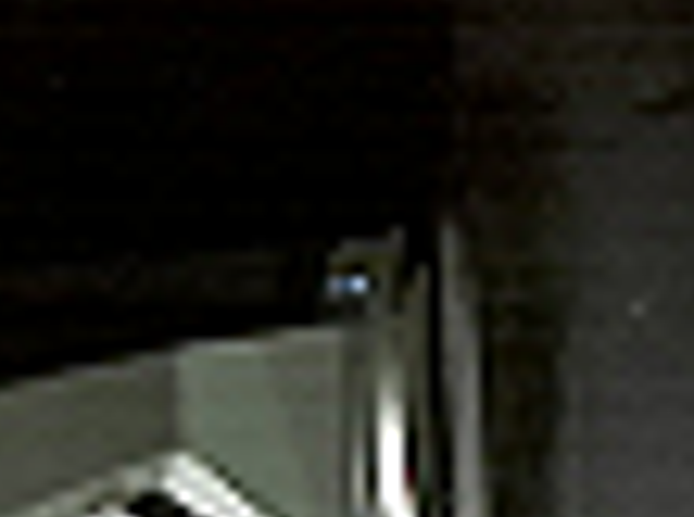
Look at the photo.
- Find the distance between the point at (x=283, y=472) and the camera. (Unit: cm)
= 29.5
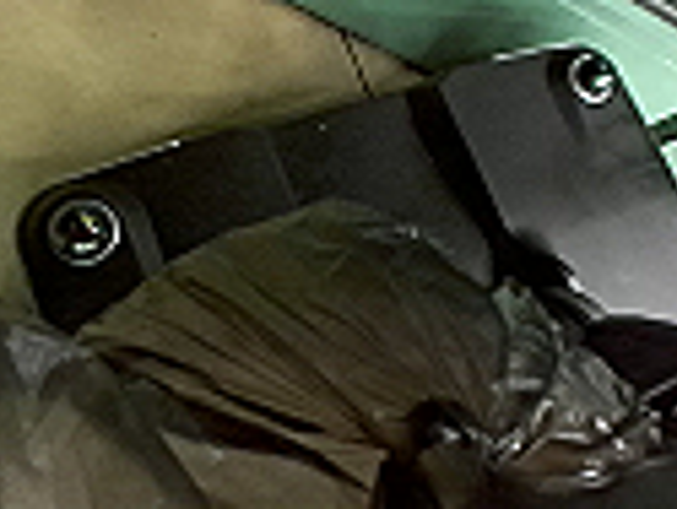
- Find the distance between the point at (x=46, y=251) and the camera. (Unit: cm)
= 39.5
